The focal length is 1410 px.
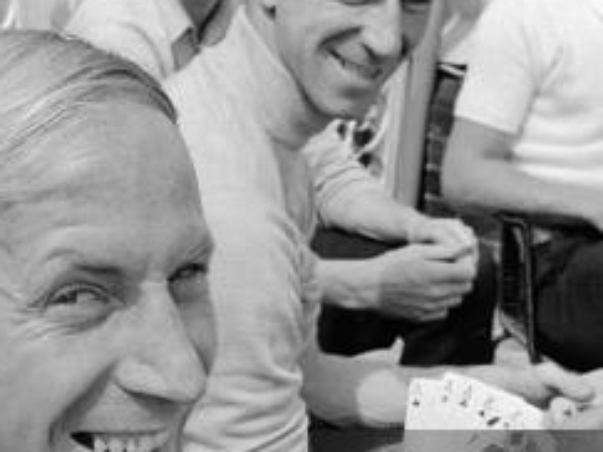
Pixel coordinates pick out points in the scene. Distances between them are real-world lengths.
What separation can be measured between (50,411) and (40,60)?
271mm

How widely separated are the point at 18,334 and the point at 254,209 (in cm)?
91

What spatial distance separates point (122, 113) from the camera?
108cm

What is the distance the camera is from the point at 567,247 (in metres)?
3.42

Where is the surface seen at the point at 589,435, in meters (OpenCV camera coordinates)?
(0.34, 0.25, 1.71)

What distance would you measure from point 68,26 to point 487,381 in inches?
76.0

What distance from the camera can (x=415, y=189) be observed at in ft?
17.7

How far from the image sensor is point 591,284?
3338mm

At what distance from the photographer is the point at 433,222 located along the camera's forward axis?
9.61 feet

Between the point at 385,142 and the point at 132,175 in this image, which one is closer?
the point at 132,175

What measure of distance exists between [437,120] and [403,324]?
2.35 meters

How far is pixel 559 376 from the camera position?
7.22 ft

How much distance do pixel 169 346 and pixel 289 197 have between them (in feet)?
3.58

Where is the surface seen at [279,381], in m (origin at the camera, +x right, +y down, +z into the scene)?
(-0.03, 0.22, 1.97)

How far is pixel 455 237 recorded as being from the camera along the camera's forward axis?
2.77m

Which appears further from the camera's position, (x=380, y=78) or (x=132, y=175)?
(x=380, y=78)

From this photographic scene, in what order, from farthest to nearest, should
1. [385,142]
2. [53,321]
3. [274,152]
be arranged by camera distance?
1. [385,142]
2. [274,152]
3. [53,321]

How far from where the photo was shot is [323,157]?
10.7 ft

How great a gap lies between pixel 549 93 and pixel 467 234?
1.11 metres

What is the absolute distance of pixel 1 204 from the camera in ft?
3.43

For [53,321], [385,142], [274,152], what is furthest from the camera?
[385,142]

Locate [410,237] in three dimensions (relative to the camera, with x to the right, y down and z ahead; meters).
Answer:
(0.22, 0.02, 2.94)

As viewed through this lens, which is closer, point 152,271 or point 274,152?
point 152,271
